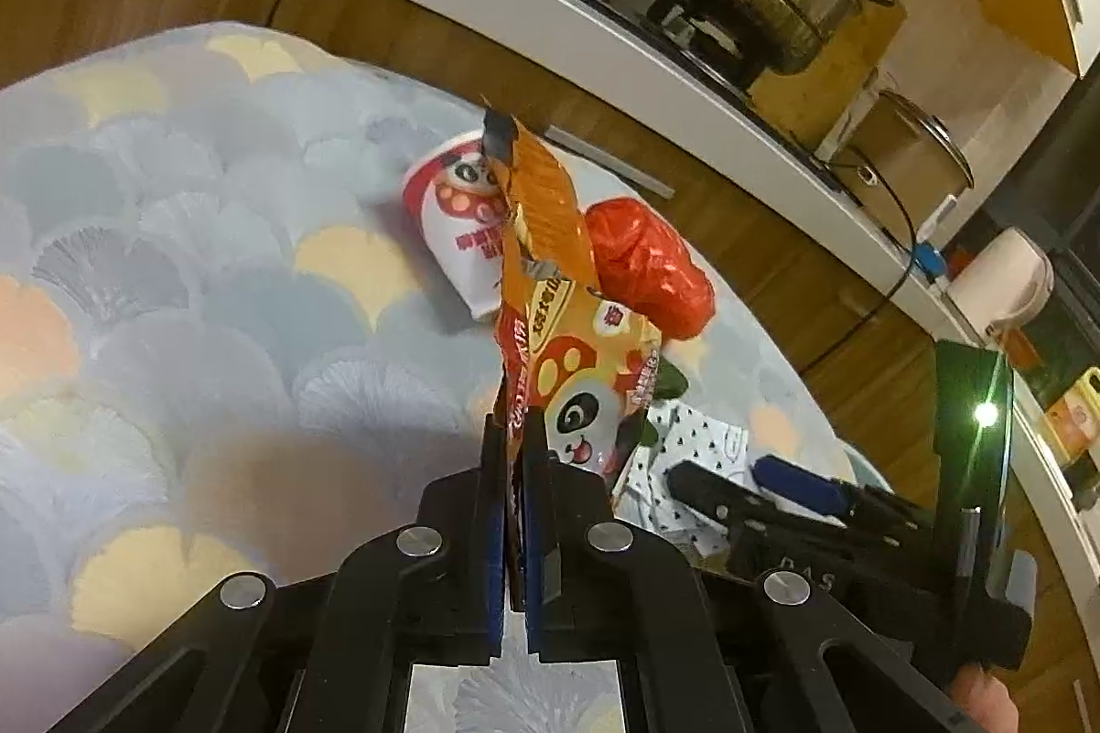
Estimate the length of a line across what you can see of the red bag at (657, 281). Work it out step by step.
True size ≈ 8.4 cm
Edges: (587, 211), (703, 327)
Apparent size = √((703 - 587)² + (327 - 211)²) = 164 px
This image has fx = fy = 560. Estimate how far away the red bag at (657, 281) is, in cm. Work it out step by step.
Distance = focal length × true size / apparent size = 560 × 8.4 / 164 = 28.7 cm
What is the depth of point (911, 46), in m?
1.03
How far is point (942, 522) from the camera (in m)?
0.14
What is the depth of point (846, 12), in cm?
61.6
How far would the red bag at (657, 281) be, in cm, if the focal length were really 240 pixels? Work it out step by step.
Distance = focal length × true size / apparent size = 240 × 8.4 / 164 = 12.3 cm
